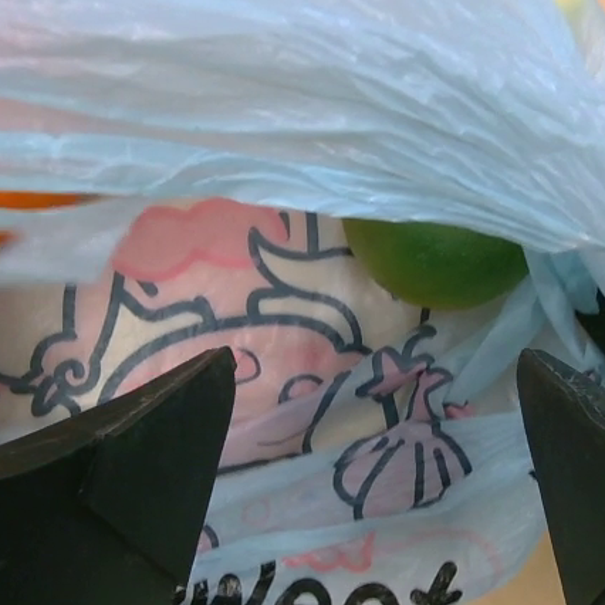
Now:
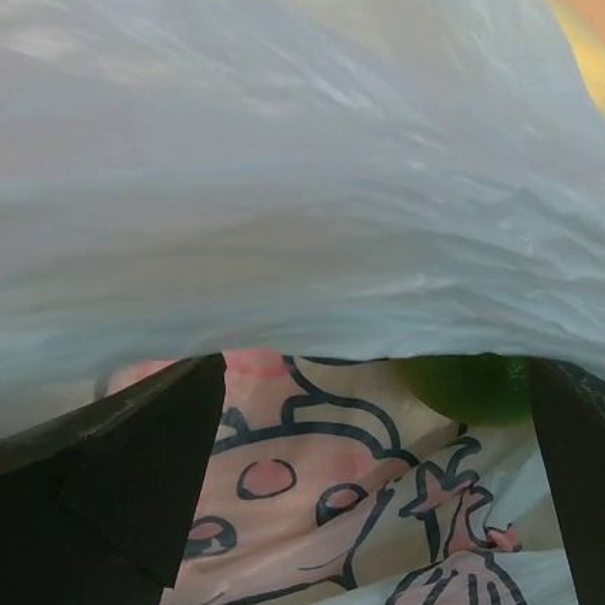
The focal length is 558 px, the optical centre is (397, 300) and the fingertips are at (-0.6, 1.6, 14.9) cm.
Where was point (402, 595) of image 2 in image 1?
[351, 463]
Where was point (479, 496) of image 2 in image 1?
[437, 377]
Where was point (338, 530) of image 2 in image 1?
[295, 405]
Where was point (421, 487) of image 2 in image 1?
[377, 369]
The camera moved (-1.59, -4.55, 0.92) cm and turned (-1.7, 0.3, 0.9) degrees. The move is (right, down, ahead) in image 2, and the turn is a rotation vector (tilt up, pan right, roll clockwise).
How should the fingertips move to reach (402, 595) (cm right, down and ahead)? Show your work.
Match in image 1: (351, 463)
Lens distortion: small
With the camera's turn undone = (351, 463) rotated by (1.7, -0.3, -0.9) degrees = (351, 446)
Disparity in y = 446 − 595 = -149 px
Pixels from centre = 446 − 300 = 146 px
Depth = (focal length × move down − pixels from centre × move ahead) / disparity = (558 × (-4.55) − 146 × 0.92) / (-149) = (-2538.9 − 134.32) / (-149) = -2673.22 / (-149) = 17.9 cm
Right of the camera = (x − centre x) × depth / focal length = (402 − 397) × 17.9 / 558 = 0.2 cm
Down from the camera = (y − centre y) × depth / focal length = (595 − 300) × 17.9 / 558 = 9.5 cm
From the fingertips = (right, down, depth) − fingertips = (0.2, 9.5, 17.9) − (-0.6, 1.6, 14.9) = (0.8, 7.9, 3.0) cm
Between the fingers? no
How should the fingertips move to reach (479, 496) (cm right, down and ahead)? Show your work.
Match in image 1: (437, 377)
Lens distortion: small
With the camera's turn undone = (437, 377) rotated by (1.7, -0.3, -0.9) degrees = (435, 360)
Disparity in y = 360 − 496 = -136 px
Pixels from centre = 360 − 300 = 60 px
Depth = (focal length × move down − pixels from centre × move ahead) / disparity = (558 × (-4.55) − 60 × 0.92) / (-136) = (-2538.9 − 55.2) / (-136) = -2594.1 / (-136) = 19.1 cm
Right of the camera = (x − centre x) × depth / focal length = (479 − 397) × 19.1 / 558 = 2.8 cm
Down from the camera = (y − centre y) × depth / focal length = (496 − 300) × 19.1 / 558 = 6.7 cm
From the fingertips = (right, down, depth) − fingertips = (2.8, 6.7, 19.1) − (-0.6, 1.6, 14.9) = (3.4, 5.1, 4.2) cm
Between the fingers? no
